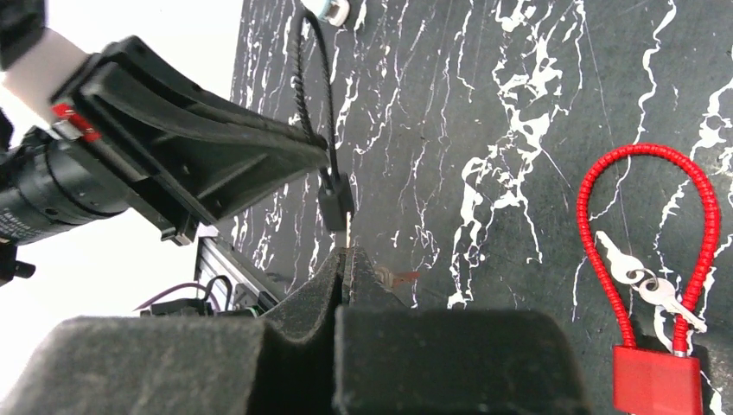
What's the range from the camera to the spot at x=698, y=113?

18.5 cm

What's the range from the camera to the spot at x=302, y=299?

9.0 cm

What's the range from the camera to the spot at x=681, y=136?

18.9 cm

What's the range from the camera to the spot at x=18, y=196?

20.6 cm

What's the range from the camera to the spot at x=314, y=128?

46.5 cm

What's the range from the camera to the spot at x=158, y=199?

20.9 cm

